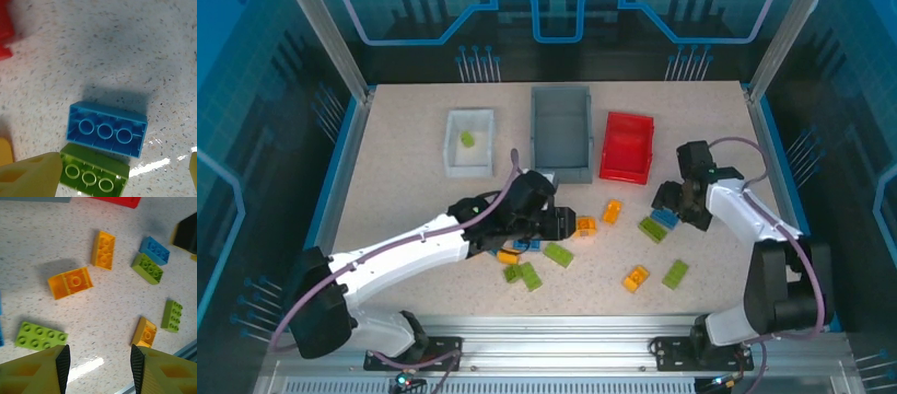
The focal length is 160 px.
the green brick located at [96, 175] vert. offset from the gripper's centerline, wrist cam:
1.9 in down
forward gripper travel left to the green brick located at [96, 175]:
1.1 in
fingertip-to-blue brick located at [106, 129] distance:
1.8 in
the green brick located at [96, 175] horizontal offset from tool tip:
1.0 in to the left
